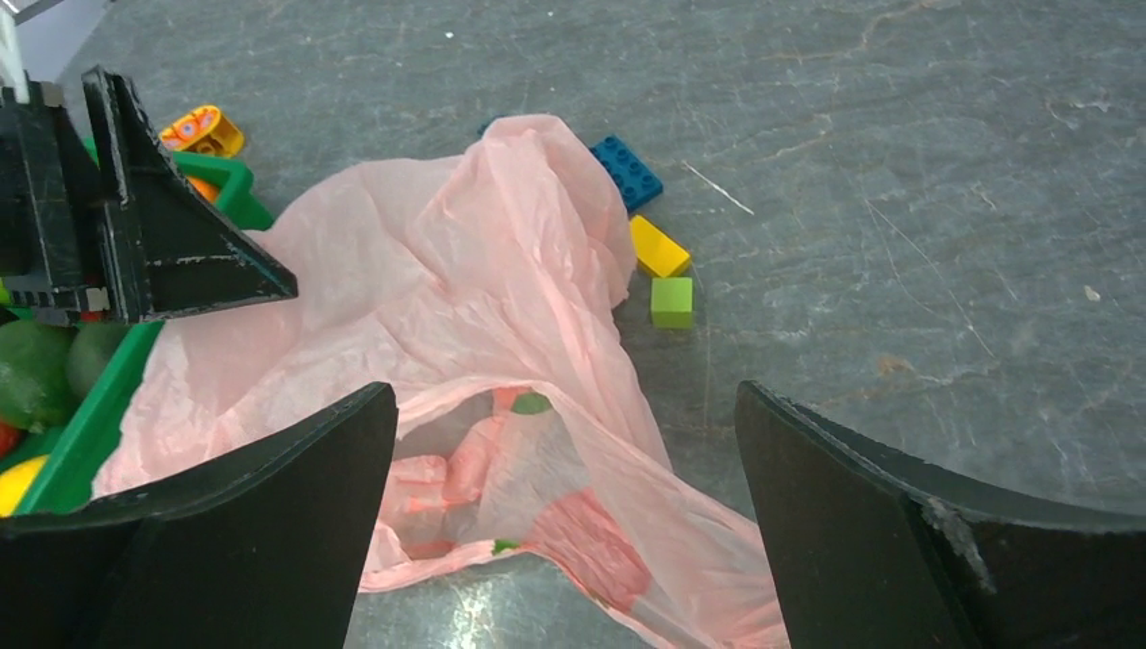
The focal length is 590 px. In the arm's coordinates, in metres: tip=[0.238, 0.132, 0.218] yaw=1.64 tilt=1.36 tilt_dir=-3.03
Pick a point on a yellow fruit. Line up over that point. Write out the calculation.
Yellow fruit: pixel (30, 467)
Going straight down, the gripper lands at: (615, 478)
Offset right in the image ≈ -0.384 m
Offset up in the image ≈ 0.037 m
Image right, in the arm's axes = (cos(yaw), sin(yaw)) = (cos(1.64), sin(1.64)) = (-0.069, 0.998)
Image up, in the arm's axes = (-sin(yaw), cos(yaw)) = (-0.998, -0.069)
Move = offset right * image right + offset up * image up = -0.384 * (-0.069, 0.998) + 0.037 * (-0.998, -0.069) = (-0.010, -0.386) m
New position = tip + move = (0.238, 0.132) + (-0.010, -0.386) = (0.228, -0.254) m
Length of the move = sqrt((-0.010)^2 + (-0.386)^2) = 0.386 m
Already lined up (within 0.02 m)? 0.386 >= 0.02, so no
